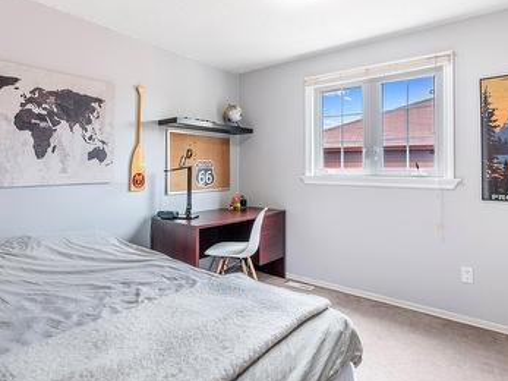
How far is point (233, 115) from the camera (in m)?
3.675
